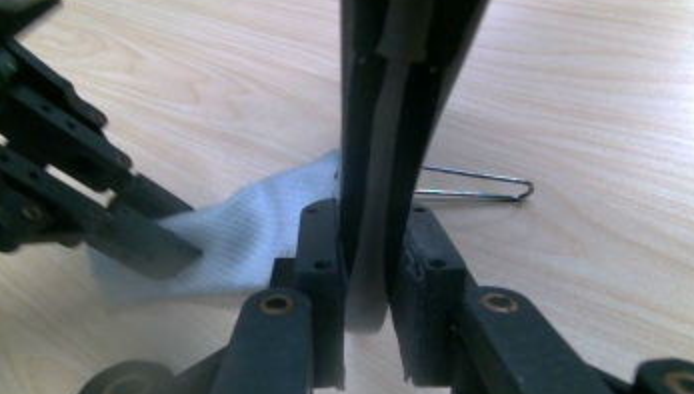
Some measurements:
**Question:** Give the 3D distance separating the spot at x=91, y=147 and the black tray at pixel x=397, y=91.
**Answer:** 15.7cm

**Question:** Tell me how far into the scene the spot at x=647, y=3 sits, measured from the camera.
**Answer:** 27.6cm

**Question:** Judging from the image, how far is the spot at x=647, y=3 from the spot at x=649, y=319?
**Answer:** 21.0cm

**Question:** What's the length of the vector from the spot at x=207, y=189 to the spot at x=679, y=149?
**Answer:** 23.4cm

**Question:** Estimate the distance from the camera to the black tray at pixel x=397, y=91.
**Answer:** 6.1cm

